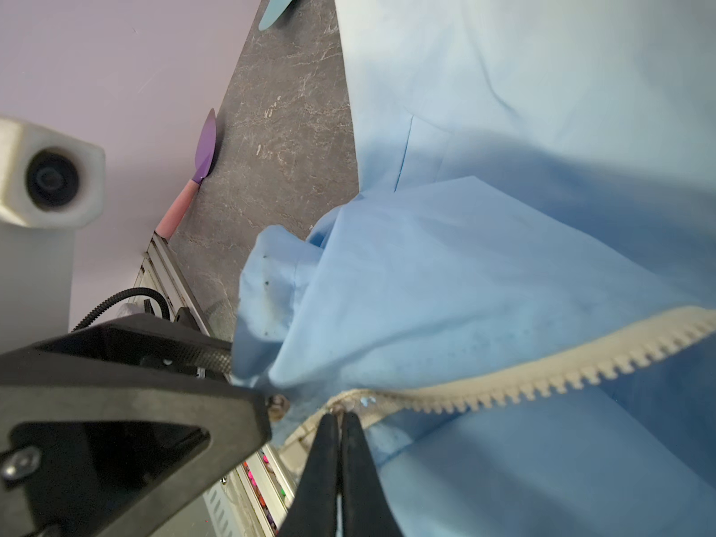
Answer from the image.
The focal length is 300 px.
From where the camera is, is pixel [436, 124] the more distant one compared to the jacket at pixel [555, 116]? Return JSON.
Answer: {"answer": true}
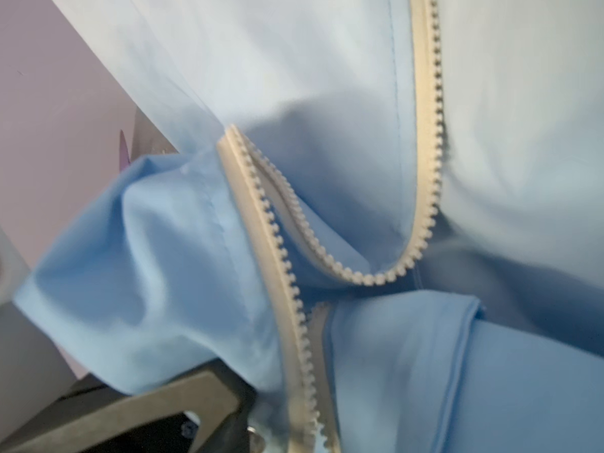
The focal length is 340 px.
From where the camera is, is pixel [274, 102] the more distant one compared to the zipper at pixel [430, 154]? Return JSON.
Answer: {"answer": true}
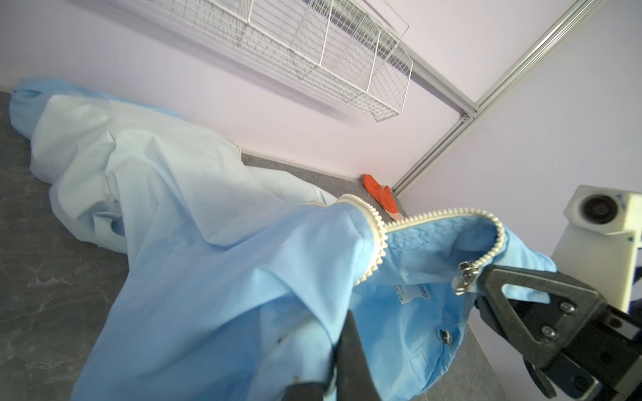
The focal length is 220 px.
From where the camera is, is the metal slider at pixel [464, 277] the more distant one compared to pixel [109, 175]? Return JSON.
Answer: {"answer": false}
